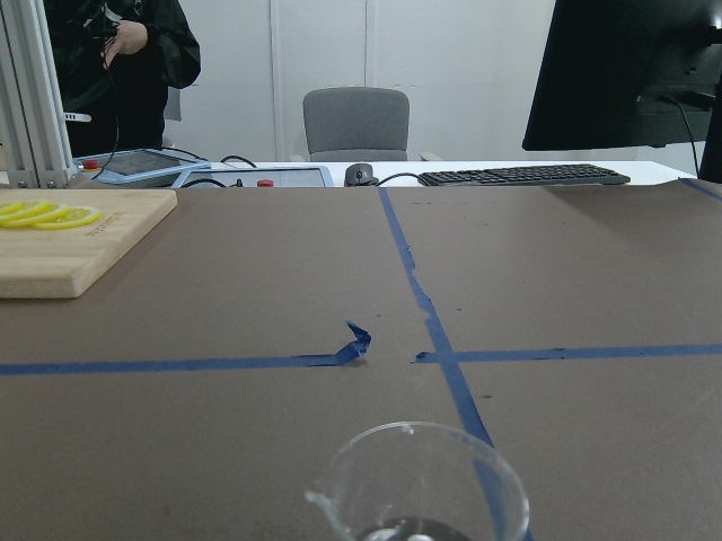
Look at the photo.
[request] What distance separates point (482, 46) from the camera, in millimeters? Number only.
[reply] 2430
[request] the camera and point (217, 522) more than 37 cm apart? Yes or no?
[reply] No.
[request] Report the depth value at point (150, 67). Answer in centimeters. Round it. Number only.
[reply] 152
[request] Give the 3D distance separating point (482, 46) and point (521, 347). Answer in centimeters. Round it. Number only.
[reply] 243
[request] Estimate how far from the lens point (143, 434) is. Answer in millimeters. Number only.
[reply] 235
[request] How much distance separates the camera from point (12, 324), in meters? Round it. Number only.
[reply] 0.33
